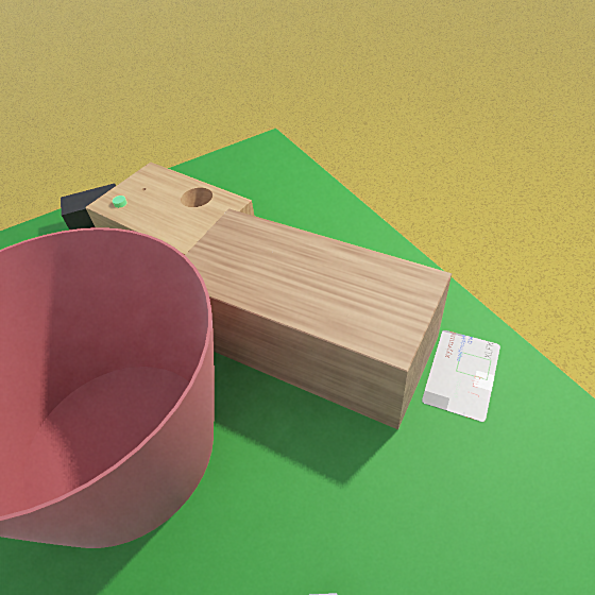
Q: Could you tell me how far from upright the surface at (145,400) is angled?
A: Around 90 degrees.
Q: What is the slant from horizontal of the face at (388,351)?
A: Around 0 degrees.
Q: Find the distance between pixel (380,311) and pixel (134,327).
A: Around 22.3 cm.
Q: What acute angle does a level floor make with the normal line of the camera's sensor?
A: Around 48 degrees.
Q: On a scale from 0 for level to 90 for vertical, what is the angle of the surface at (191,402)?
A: Around 80 degrees.
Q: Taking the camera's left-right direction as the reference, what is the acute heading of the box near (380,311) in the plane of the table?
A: Around 28 degrees.
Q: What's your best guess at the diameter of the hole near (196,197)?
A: Around 3.5 cm.
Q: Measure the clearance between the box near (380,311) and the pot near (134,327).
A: Around 1.9 cm.
